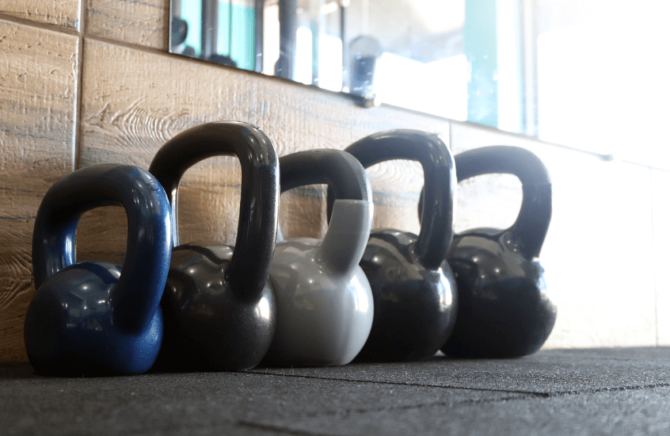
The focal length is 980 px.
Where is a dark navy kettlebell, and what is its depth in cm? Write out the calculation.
Location: (217, 271)
Opposite edges: (215, 370), (229, 122)
Span in the image = √((229 - 215)² + (370 - 122)²) = 248 px
Real span ≈ 28.0 cm
Distance from the camera = focal length · real span / span in the image = 980 · 28.0 / 248 = 110.6 cm
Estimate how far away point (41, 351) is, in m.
1.041
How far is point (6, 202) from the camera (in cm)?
123.9
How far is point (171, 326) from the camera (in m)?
1.117
